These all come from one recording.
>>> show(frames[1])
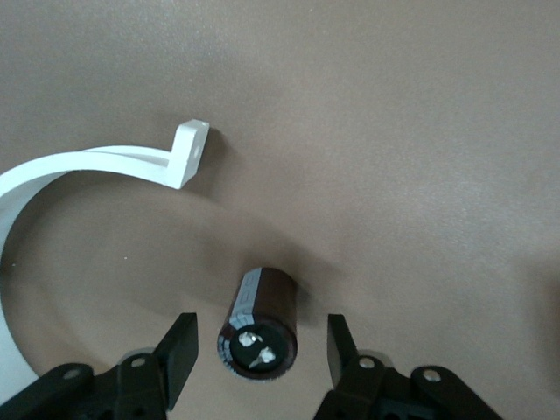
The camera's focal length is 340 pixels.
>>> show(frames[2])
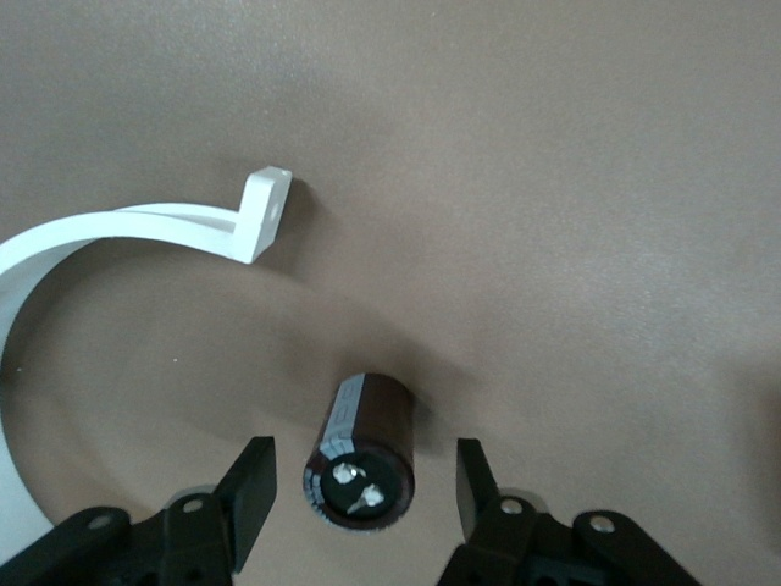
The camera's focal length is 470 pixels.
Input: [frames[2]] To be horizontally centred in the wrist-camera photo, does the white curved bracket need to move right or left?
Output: right
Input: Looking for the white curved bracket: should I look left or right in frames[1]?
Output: left
